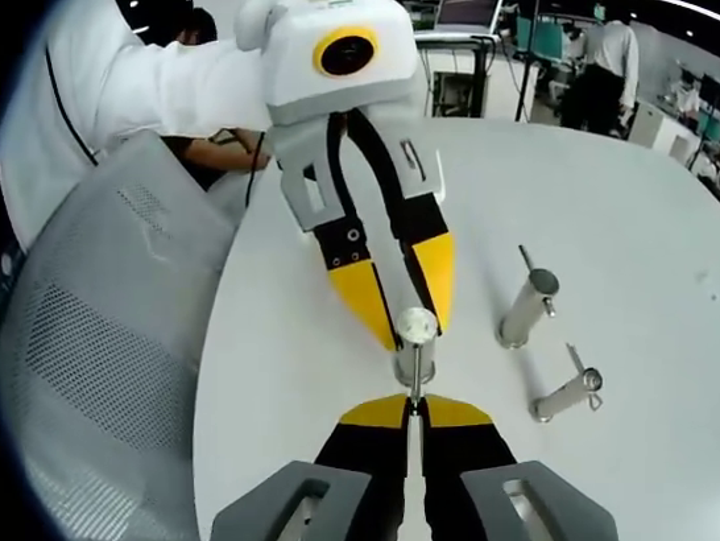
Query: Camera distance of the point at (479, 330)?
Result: 18.6 centimetres
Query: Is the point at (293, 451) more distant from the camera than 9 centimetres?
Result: yes
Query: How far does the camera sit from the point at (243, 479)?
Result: 13.4 centimetres
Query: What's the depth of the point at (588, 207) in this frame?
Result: 26.3 centimetres
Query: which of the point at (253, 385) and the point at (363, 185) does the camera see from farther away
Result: the point at (363, 185)
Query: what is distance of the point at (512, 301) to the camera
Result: 19.7 centimetres
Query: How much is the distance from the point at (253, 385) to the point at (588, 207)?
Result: 41.0 centimetres
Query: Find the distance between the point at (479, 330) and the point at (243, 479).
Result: 19.8 centimetres
